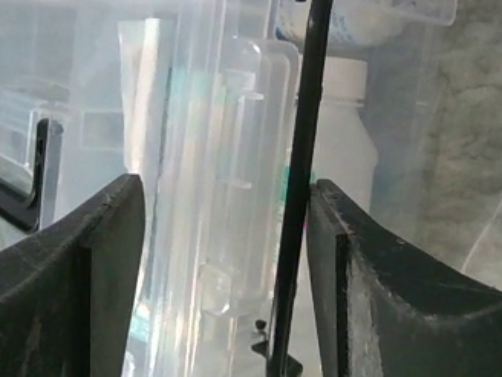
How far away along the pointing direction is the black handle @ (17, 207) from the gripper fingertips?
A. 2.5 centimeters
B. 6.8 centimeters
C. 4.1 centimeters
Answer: A.
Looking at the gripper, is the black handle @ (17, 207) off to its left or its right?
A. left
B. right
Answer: A.
